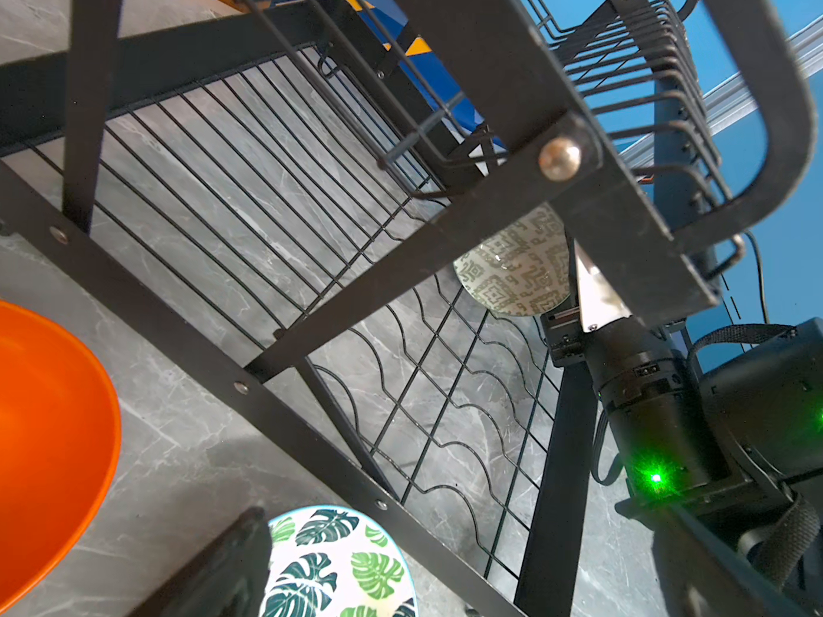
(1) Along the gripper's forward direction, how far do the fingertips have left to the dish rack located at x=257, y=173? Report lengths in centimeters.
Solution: Roughly 24.1 centimeters.
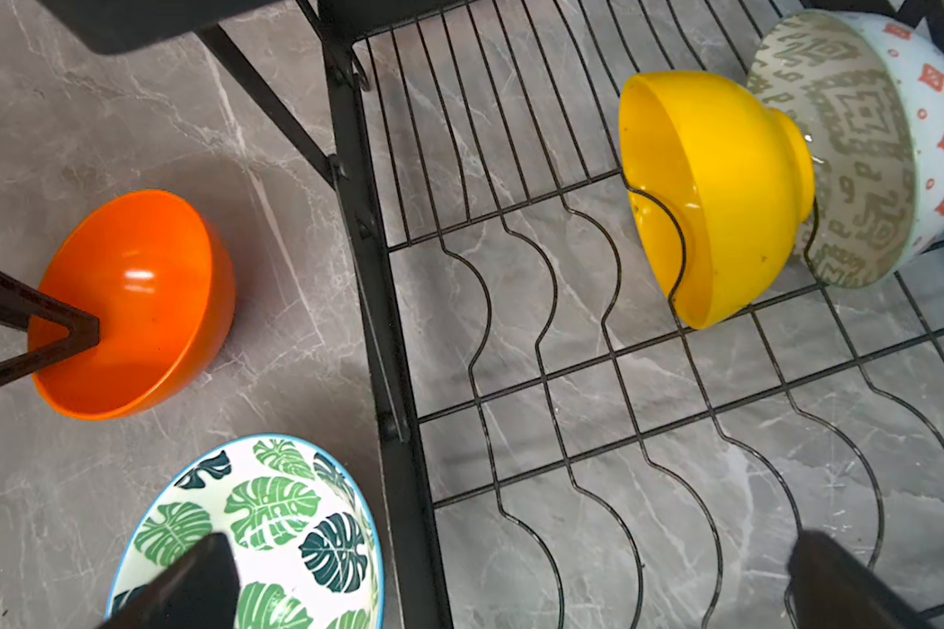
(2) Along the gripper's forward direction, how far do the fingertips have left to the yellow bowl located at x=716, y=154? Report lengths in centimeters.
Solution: Roughly 13.7 centimeters.
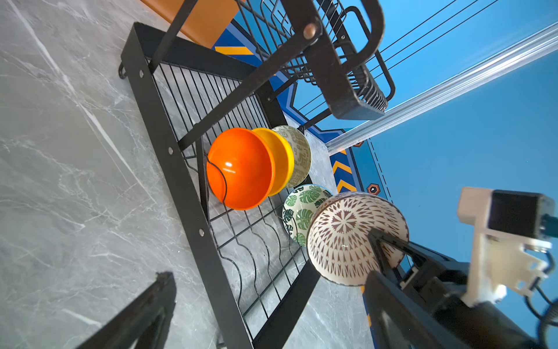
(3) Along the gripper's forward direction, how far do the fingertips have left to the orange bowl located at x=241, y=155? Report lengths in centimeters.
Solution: Roughly 22.1 centimeters.
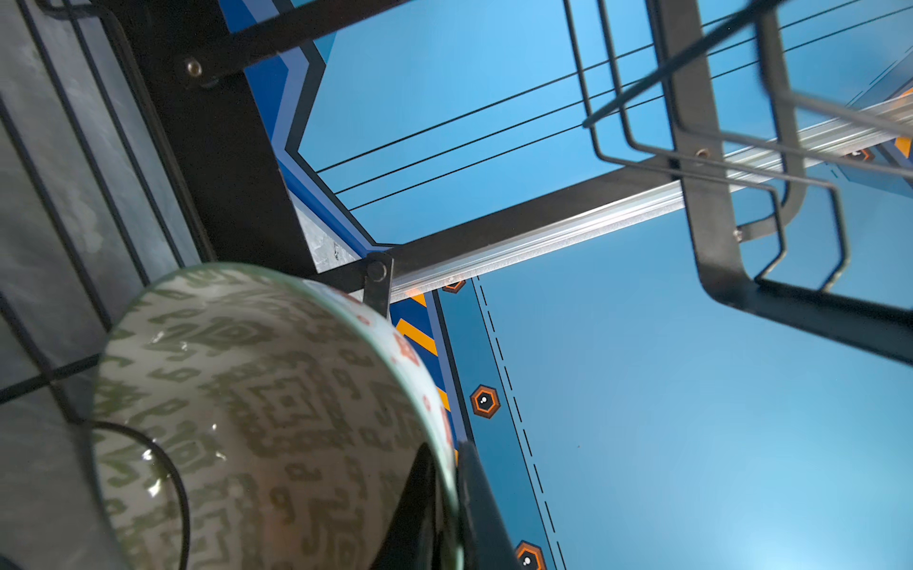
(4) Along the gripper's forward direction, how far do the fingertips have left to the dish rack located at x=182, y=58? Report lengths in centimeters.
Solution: Roughly 9.1 centimeters.
